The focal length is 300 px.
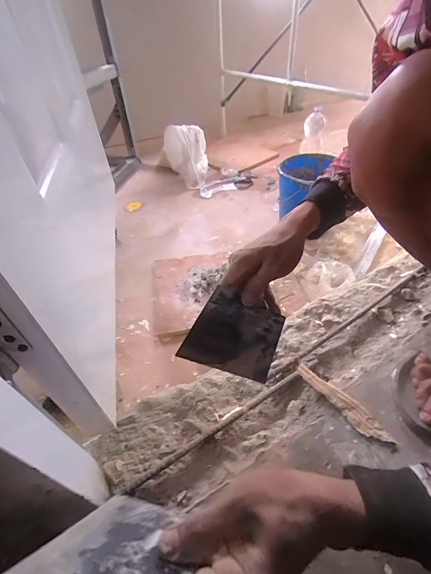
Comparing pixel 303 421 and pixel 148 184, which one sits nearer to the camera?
pixel 303 421

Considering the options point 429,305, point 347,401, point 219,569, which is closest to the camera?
point 219,569

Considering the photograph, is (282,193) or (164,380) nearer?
(164,380)

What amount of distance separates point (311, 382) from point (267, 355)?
89 millimetres

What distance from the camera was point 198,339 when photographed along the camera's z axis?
0.357m

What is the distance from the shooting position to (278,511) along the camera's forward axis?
0.192 meters

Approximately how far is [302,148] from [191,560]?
159.5 cm

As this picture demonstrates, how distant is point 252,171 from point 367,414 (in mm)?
1543

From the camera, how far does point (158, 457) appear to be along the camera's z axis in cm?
39.8

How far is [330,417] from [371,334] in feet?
0.624

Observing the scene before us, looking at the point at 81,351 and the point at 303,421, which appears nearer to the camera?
the point at 303,421

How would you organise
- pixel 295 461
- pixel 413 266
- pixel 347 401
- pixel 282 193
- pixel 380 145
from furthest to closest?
pixel 282 193
pixel 413 266
pixel 347 401
pixel 295 461
pixel 380 145

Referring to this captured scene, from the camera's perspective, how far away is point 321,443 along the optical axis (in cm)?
39.1

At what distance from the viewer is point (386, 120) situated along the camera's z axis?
0.250 meters

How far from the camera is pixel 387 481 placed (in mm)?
232

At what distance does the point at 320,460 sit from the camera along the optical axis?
37.7 cm

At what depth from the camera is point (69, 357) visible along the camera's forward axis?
2.453 feet

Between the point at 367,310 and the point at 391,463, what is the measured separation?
26.2cm

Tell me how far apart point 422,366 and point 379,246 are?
0.795m

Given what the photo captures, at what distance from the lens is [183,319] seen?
89.0 cm

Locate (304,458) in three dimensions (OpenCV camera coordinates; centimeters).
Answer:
(11.4, 22.1, 37.8)

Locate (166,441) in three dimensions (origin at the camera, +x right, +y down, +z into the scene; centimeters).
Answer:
(-6.8, 21.7, 41.3)

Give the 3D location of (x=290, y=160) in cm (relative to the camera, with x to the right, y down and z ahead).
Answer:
(29.9, -50.3, 116.9)
